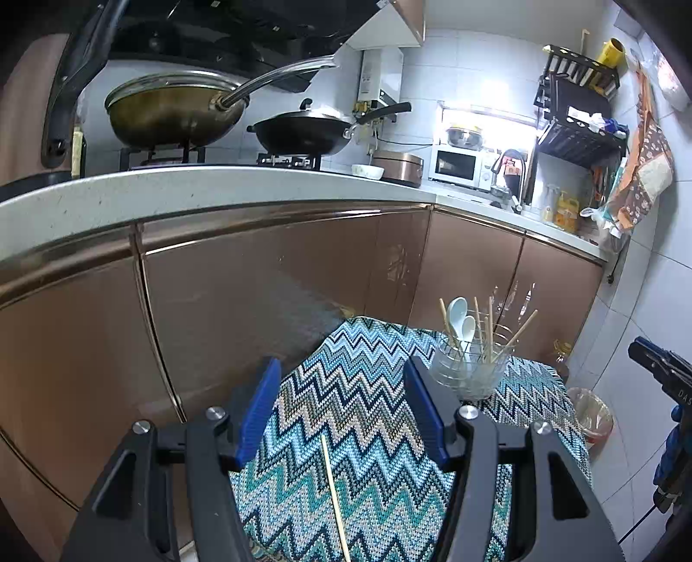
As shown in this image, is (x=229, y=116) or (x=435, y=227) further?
(x=435, y=227)

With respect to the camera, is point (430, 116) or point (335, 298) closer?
point (335, 298)

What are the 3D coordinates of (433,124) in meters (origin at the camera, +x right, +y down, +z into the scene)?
(0.616, -1.127, 1.457)

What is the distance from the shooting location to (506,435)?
0.216 feet

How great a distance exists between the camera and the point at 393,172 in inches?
56.28

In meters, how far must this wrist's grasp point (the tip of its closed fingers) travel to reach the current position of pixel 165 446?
0.091

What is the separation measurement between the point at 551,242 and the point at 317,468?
3.941 feet

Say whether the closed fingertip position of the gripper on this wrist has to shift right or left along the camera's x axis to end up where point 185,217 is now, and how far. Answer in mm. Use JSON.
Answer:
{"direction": "left", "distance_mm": 163}

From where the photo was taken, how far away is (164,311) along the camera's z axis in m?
0.246

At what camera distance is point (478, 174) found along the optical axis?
1379mm

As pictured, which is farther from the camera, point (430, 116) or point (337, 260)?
point (430, 116)

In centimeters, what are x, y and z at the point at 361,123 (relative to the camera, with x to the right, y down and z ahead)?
(5.6, -48.8, 66.0)

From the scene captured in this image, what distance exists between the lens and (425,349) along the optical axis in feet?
1.922

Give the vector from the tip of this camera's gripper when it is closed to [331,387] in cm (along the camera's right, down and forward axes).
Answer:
(-1.9, 13.3, 31.6)

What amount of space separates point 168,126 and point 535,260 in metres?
1.331

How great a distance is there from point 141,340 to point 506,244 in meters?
1.257

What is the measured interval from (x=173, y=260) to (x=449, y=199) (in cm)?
114.5

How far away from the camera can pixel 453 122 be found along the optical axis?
55.04 inches

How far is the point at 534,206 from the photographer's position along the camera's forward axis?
1.285m

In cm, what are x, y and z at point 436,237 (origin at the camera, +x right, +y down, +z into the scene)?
(44.2, -25.6, 117.7)

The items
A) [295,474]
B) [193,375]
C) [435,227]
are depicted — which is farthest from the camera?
[435,227]

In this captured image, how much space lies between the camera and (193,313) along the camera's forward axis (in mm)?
283

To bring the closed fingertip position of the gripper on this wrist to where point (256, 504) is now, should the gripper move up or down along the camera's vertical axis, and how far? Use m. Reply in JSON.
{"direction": "down", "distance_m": 0.219}

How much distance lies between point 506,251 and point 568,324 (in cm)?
48.5

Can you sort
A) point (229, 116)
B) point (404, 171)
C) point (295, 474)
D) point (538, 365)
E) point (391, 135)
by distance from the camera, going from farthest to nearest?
point (391, 135) → point (404, 171) → point (538, 365) → point (229, 116) → point (295, 474)

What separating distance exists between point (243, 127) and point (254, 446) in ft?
3.395

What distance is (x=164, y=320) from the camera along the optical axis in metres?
0.249
